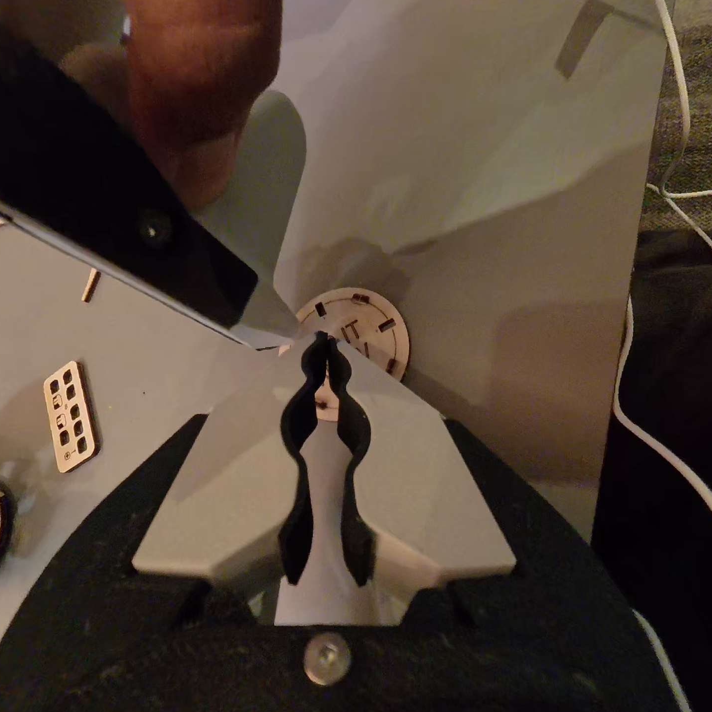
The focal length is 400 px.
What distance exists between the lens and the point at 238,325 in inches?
3.66

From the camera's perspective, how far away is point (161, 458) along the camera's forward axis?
81mm

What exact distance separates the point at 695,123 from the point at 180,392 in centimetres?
109.1

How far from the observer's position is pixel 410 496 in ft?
0.247

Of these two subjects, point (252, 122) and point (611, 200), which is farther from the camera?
point (611, 200)

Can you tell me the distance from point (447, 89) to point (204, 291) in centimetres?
15.4

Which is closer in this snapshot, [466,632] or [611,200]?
[466,632]

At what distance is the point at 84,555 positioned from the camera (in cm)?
6.1

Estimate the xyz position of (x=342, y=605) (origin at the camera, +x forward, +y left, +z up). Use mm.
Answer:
(128, 5, -85)

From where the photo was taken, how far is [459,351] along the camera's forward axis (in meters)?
0.142

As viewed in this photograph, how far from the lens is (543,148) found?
15.5 cm

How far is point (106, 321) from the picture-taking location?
0.203 m

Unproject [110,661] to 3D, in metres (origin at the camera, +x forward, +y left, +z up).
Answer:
(0.048, 0.032, -0.040)

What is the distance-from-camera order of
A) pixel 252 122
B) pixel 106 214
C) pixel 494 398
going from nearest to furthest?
1. pixel 106 214
2. pixel 252 122
3. pixel 494 398

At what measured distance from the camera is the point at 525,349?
136mm

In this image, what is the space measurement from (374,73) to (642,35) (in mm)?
100

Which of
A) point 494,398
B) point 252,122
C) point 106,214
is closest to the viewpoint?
point 106,214

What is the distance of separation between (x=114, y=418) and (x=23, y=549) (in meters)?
0.078

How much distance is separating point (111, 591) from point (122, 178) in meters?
0.059

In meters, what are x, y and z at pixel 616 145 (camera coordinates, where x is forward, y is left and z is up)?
(0.147, -0.087, 0.070)

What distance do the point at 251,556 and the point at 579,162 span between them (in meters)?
0.161

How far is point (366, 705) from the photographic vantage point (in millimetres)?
43
